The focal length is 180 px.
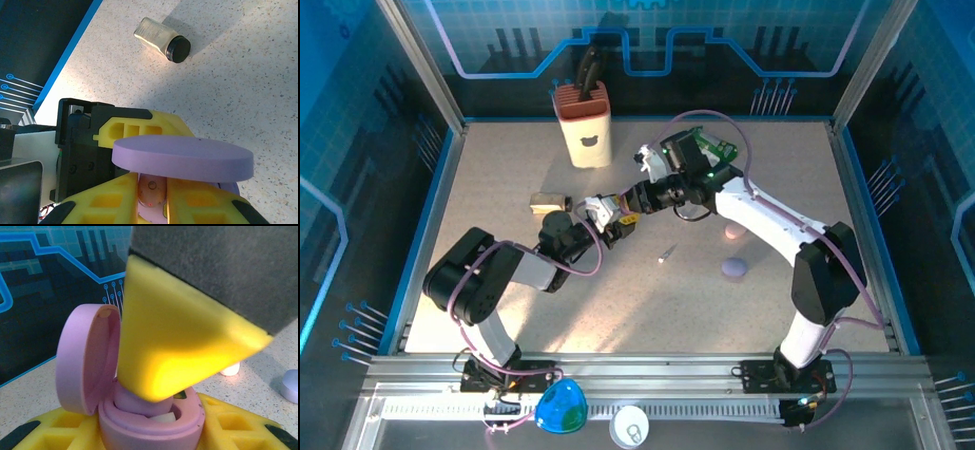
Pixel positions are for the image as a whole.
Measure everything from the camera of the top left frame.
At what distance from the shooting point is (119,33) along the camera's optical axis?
43.3 cm

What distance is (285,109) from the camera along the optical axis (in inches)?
8.72

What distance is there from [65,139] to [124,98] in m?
0.257

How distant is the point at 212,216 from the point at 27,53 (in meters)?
0.636

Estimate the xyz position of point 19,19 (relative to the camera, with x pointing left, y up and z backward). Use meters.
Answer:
(0.341, 0.246, -0.473)

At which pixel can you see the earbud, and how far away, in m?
(151, 192), 0.086 m

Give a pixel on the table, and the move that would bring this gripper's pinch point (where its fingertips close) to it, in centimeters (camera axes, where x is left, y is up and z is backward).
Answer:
(242, 84), offset (-12.9, 7.6, -16.3)

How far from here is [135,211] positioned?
2.92 inches

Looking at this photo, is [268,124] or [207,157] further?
[268,124]

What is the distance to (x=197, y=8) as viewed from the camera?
12.82 inches

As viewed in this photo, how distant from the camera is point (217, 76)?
0.278 metres

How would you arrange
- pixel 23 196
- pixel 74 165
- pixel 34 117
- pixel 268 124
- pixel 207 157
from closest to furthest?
pixel 207 157 → pixel 23 196 → pixel 74 165 → pixel 268 124 → pixel 34 117

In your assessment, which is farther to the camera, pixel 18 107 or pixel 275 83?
pixel 18 107

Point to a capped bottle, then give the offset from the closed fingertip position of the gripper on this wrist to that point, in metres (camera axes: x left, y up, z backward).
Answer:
(161, 39), offset (-0.017, 0.157, -0.206)

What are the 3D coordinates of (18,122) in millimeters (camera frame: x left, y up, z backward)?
(454, -28, -624)

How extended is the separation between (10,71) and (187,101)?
53.1 centimetres

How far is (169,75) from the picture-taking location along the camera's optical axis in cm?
32.7

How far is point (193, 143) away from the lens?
0.081 metres

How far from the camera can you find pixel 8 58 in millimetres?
505

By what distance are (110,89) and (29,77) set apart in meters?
0.339
